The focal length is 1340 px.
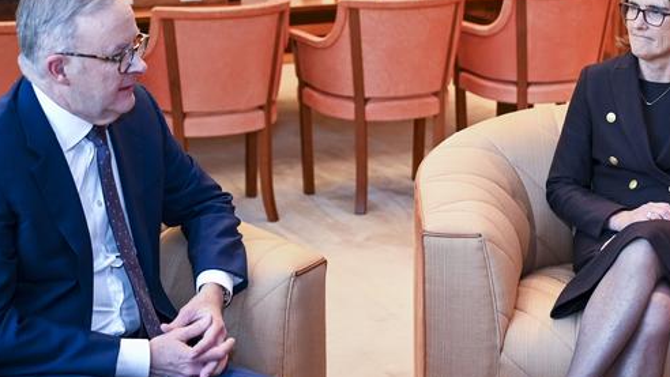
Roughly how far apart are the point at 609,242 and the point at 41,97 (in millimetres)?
1333

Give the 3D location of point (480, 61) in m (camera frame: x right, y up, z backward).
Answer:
(0.61, 0.53, -5.63)

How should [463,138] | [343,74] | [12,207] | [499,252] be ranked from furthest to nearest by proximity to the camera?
[343,74] → [463,138] → [499,252] → [12,207]

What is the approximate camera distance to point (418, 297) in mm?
3047

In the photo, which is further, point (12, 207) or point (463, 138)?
point (463, 138)

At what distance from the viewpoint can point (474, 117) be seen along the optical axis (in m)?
6.83

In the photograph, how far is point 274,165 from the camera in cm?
608

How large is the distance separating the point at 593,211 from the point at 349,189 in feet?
8.42

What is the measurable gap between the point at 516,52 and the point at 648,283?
265 centimetres

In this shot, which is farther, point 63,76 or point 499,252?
point 499,252

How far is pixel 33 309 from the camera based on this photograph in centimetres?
247

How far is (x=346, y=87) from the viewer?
531cm

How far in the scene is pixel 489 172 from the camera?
129 inches

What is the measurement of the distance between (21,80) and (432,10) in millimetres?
2926

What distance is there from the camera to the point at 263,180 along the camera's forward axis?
5.26 metres

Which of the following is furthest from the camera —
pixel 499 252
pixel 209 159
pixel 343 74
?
pixel 209 159

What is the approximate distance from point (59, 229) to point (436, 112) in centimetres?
314

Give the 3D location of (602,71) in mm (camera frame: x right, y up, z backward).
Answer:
(666, 292, -3317)

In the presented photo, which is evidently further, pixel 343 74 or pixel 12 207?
pixel 343 74

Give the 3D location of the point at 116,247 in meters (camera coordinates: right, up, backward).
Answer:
(-0.42, -0.11, -2.57)

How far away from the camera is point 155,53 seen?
16.3 ft

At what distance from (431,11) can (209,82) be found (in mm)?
917

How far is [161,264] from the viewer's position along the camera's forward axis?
9.38 feet
